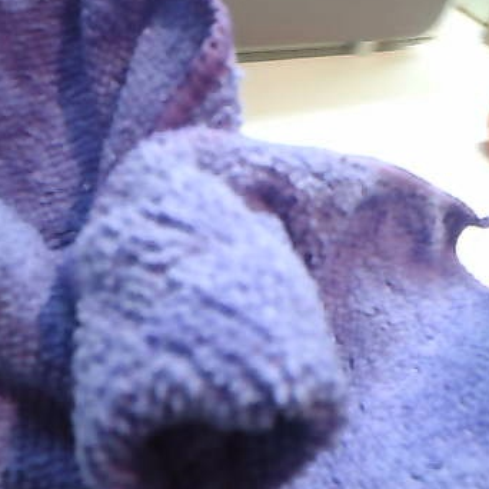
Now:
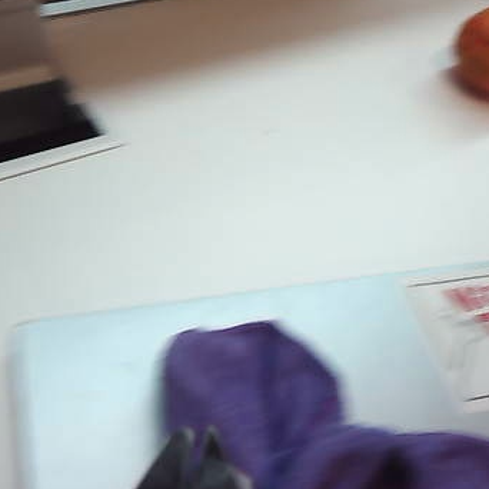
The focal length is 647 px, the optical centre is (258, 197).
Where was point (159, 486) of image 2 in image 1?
on the gripper
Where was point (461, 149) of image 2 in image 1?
out of view
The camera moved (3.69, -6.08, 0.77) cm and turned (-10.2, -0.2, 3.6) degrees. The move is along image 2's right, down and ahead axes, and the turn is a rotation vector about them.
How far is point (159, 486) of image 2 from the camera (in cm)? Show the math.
Same point in image 1: it moves with the camera, so can't triangulate
Depth ≈ 8.3 cm
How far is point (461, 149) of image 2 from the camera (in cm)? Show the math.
Same point in image 1: out of view, so can't triangulate
Depth ≈ 53.4 cm
